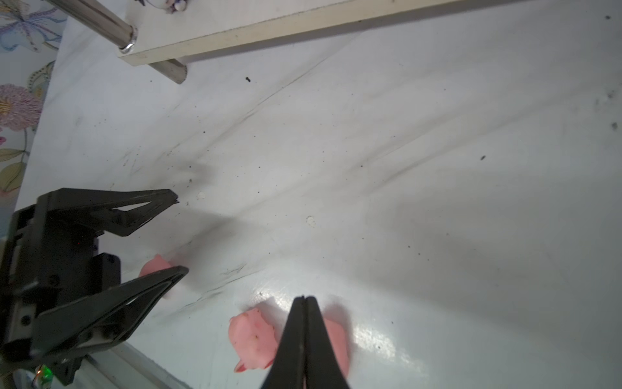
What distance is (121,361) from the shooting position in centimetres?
26.4

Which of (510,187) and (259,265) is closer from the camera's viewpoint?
(510,187)

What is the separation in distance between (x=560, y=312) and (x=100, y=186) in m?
0.513

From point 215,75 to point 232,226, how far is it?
0.579 feet

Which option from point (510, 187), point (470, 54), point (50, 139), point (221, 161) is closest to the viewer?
point (510, 187)

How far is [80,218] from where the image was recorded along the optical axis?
0.577 feet

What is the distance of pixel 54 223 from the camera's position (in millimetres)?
163

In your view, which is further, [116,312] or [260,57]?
[260,57]

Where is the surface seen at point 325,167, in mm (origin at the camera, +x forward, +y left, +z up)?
(196, -19, 14)

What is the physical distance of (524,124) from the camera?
14.5cm

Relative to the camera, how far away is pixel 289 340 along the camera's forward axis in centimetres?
6.9

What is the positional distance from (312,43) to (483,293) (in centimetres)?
24.0

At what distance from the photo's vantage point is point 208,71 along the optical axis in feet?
0.908

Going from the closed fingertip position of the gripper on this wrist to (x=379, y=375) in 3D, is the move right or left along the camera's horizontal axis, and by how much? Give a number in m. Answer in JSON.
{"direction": "right", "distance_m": 0.056}

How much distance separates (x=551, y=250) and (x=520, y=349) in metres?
0.059

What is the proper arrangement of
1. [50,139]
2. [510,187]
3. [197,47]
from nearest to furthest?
1. [510,187]
2. [197,47]
3. [50,139]

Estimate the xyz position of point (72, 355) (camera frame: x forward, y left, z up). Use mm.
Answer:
(142, 151, -106)

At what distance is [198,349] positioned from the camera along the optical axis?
22.1cm

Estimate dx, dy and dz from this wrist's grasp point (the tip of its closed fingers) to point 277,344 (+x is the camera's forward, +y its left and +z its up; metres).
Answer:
(0.079, 0.020, -0.070)

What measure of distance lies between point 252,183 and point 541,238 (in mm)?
221

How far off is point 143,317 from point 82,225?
9.1cm

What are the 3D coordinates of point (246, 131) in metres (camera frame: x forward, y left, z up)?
(0.238, 0.063, 0.053)

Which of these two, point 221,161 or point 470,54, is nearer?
point 470,54

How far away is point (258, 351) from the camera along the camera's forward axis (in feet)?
0.545

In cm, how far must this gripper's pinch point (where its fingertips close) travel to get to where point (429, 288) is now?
10.8

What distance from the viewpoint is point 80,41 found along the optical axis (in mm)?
449

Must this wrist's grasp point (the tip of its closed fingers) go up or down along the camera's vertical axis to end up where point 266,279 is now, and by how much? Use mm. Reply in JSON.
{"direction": "down", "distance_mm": 33}
